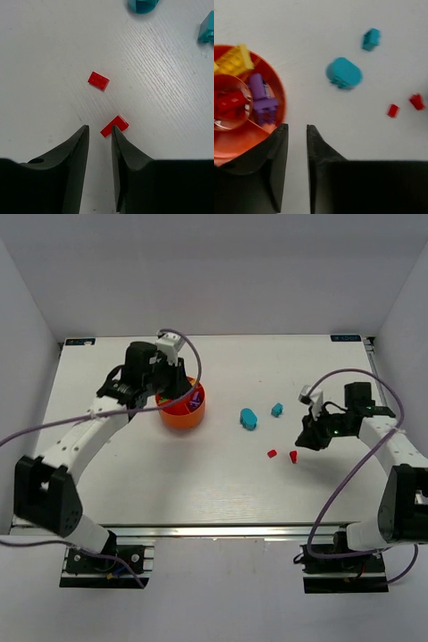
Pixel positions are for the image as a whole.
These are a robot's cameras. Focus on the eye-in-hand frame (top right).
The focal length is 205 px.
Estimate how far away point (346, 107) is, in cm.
39.0
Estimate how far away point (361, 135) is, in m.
0.392
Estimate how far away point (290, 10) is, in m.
0.383
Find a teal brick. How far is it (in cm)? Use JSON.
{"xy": [371, 38], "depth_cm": 38.8}
